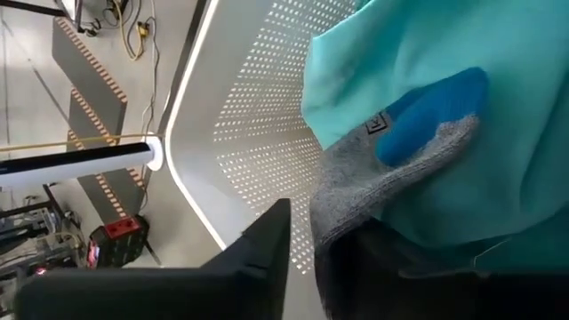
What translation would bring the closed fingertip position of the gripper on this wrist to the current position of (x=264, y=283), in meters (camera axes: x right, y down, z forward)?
(-0.014, 0.003, -0.057)

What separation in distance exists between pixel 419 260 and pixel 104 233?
267.4 cm

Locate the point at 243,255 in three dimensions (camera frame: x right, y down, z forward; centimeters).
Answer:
(-1.0, 2.0, 6.3)

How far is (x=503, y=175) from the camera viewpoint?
0.337 ft

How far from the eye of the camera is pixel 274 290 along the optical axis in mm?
65

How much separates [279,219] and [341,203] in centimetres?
1.9

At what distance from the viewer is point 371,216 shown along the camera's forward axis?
8.5cm

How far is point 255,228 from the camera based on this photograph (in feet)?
0.26

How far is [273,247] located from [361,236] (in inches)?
1.01

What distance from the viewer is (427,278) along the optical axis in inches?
1.97

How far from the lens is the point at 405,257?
63mm

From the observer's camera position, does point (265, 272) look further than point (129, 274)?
Yes

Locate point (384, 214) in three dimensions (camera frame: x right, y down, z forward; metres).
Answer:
(0.033, 0.018, 0.097)

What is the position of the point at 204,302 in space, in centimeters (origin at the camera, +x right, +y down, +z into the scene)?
(-1.0, 1.7, 3.6)

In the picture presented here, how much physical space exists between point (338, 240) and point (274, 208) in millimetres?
23

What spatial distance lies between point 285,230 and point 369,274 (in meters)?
0.03

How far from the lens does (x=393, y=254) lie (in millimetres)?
65

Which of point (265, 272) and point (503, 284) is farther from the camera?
point (265, 272)

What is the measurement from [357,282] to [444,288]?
1.55 inches

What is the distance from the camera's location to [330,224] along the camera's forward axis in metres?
0.08

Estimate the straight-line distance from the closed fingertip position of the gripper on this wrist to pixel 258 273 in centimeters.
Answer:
5.7

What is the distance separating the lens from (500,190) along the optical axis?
103 mm
